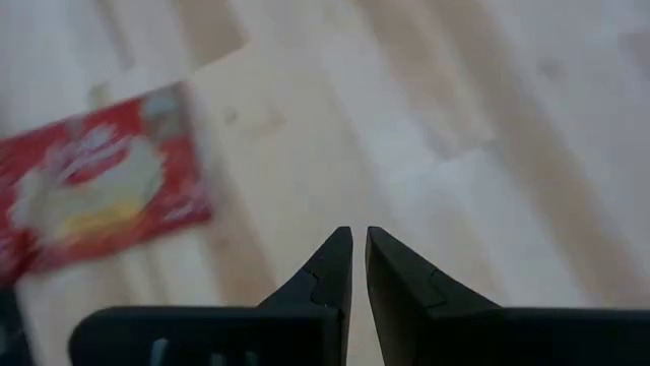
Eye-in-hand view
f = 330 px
[INFO] distance from camera to point [154, 348]: 1.4 inches
[INFO] point [332, 109] camera distance: 9.6 inches
[INFO] Euclidean distance point [154, 348] to point [468, 173]: 8.9 inches
[INFO] point [468, 173] depth (from camera): 9.0 inches
[INFO] d(point [528, 264], point [584, 73]): 5.5 inches
